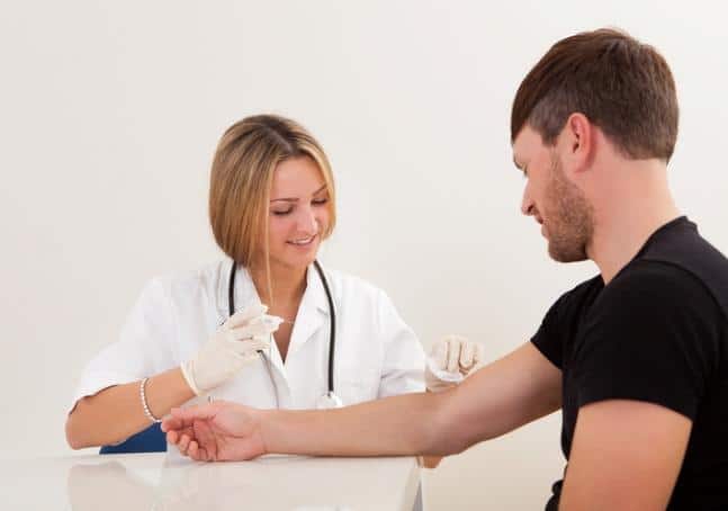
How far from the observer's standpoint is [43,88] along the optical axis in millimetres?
2826

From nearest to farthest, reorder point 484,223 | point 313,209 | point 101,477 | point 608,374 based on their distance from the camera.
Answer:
point 608,374, point 101,477, point 313,209, point 484,223

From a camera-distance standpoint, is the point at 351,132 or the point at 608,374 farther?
the point at 351,132

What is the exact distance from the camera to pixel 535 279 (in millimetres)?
2590

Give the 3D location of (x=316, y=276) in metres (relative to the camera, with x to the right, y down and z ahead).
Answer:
(-0.11, 0.05, 2.28)

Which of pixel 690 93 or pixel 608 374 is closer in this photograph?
pixel 608 374

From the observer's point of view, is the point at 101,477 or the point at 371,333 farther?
the point at 371,333

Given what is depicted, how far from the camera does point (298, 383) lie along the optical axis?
2170 mm

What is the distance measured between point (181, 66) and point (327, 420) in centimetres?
144

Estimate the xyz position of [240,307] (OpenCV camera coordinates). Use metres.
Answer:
(-0.27, 0.11, 2.17)

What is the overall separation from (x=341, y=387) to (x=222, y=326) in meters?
0.34

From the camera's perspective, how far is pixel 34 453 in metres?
2.93

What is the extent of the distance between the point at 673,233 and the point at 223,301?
1179 mm

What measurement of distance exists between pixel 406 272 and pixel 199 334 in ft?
2.21

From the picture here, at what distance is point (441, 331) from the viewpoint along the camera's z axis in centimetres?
264

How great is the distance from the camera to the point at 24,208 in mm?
2844

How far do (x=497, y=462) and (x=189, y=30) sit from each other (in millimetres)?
1440

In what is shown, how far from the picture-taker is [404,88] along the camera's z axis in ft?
8.64

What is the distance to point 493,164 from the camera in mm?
2605

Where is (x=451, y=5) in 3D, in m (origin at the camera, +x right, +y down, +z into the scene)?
(0.23, -0.65, 2.62)

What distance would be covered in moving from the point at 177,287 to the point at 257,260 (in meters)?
0.19

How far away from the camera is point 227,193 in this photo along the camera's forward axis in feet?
7.14

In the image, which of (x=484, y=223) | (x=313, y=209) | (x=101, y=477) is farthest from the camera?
(x=484, y=223)
